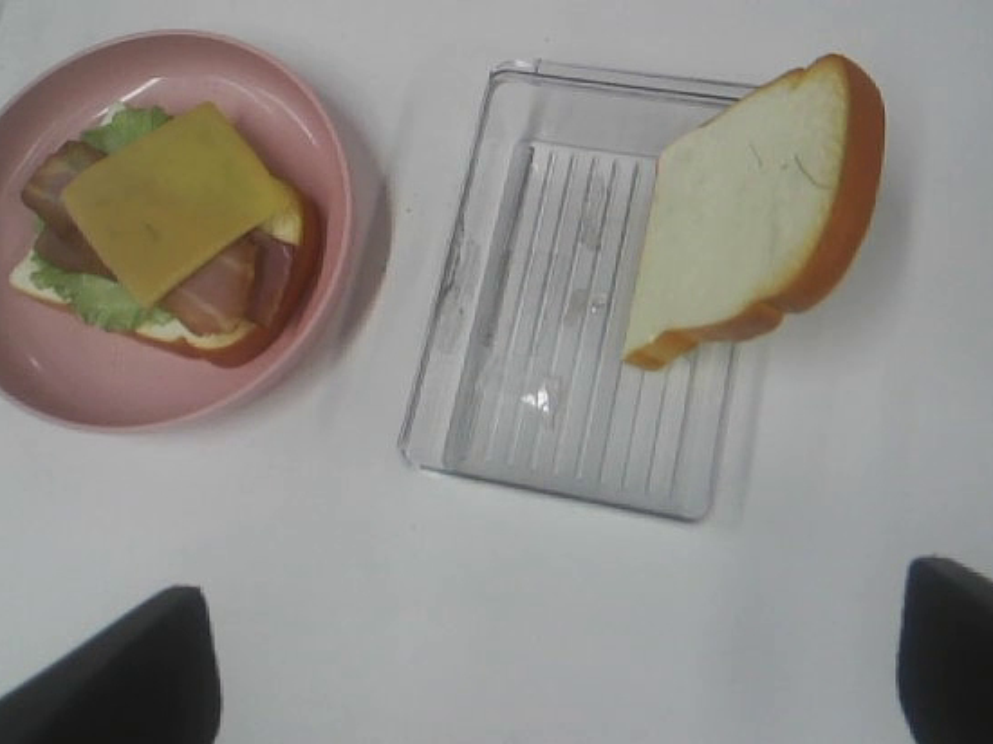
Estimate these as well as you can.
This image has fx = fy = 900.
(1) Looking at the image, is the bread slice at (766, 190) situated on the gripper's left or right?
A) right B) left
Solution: A)
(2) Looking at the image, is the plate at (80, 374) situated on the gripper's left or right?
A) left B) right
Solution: A)
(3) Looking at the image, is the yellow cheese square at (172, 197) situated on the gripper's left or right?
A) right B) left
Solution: B)
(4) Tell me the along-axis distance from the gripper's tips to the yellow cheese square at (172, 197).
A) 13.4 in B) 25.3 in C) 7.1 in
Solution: A)
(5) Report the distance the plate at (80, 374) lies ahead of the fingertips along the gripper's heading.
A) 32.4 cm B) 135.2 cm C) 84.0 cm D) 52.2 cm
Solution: A)
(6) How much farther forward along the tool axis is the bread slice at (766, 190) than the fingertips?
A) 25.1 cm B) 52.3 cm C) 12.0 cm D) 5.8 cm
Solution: A)
